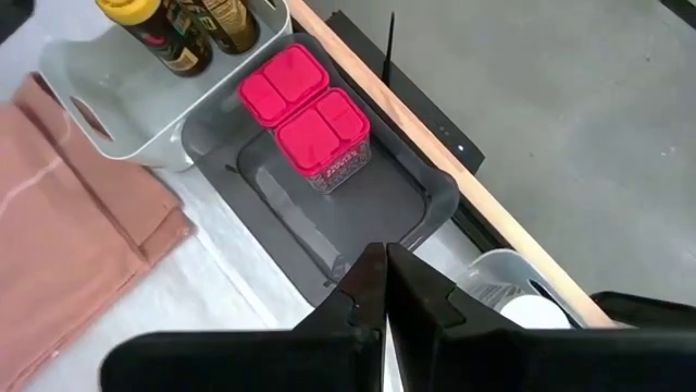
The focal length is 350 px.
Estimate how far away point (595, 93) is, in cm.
120.1
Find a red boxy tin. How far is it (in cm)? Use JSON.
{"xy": [322, 137], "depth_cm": 26.2}
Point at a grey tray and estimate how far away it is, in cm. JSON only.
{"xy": [389, 206], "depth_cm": 33.7}
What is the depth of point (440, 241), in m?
0.330
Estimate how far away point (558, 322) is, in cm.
20.8
